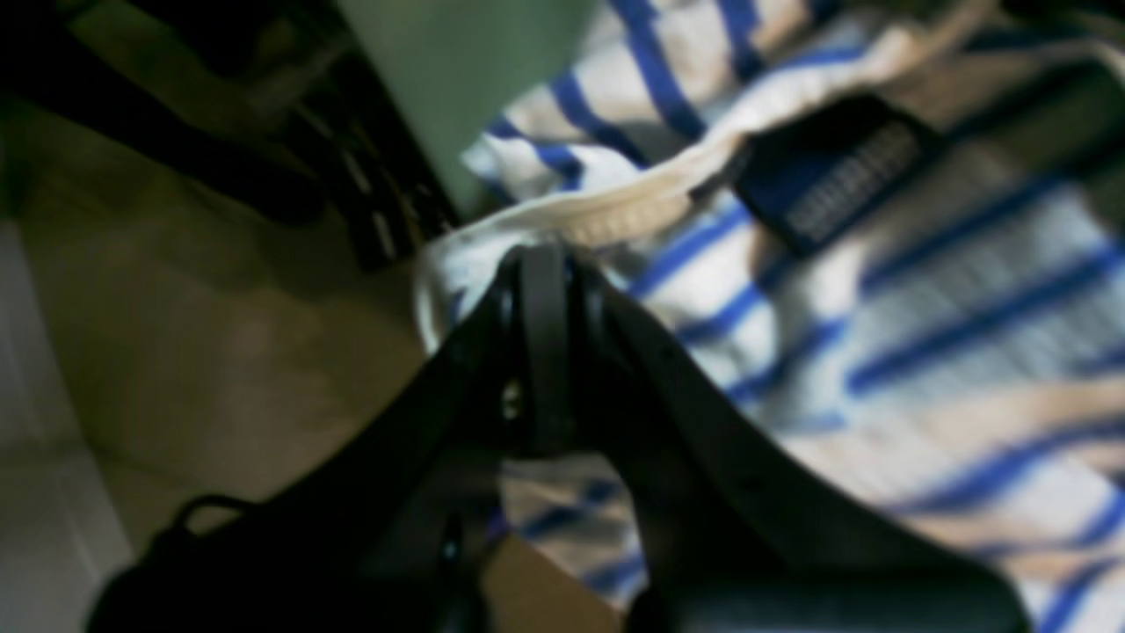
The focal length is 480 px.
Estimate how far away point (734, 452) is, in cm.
6.1
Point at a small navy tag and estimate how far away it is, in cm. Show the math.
Pixel: (830, 163)
Edges: (759, 219), (891, 109)
Size in the image = sqrt((891 - 759)^2 + (219 - 109)^2) = 172 px
True size ≈ 5.3 cm
Depth = focal length * true size / size in the image = 480 * 5.3 / 172 = 14.8 cm
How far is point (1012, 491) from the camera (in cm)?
13.5
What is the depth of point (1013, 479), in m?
0.136
